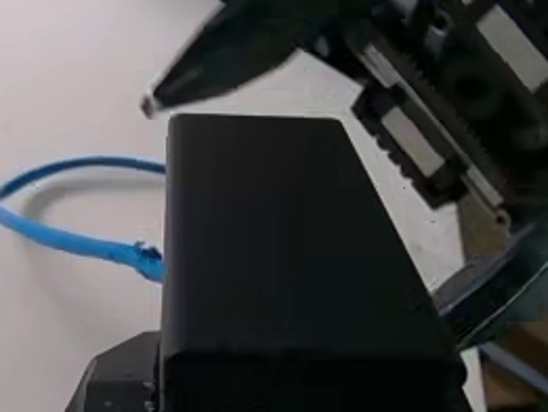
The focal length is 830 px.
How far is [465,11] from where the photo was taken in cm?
18.6

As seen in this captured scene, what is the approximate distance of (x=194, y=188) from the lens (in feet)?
0.274

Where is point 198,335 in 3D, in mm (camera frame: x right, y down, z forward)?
(-6, 10, 63)

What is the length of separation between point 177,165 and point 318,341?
0.106ft

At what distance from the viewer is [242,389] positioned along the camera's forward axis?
0.062 metres

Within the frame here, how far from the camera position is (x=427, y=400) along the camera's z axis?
0.208ft

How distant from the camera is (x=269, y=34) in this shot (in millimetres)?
172

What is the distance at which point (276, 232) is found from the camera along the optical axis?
0.255 ft

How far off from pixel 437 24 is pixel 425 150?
0.095 ft

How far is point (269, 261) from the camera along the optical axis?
0.073 meters

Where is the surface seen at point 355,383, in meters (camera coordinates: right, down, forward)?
(0.006, 0.013, 0.062)

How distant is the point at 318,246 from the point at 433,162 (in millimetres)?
130

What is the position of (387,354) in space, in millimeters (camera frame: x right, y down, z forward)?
(8, 11, 63)

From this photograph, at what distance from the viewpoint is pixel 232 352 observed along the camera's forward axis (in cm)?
6.1

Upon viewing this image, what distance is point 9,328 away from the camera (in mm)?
285

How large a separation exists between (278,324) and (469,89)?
5.40 inches
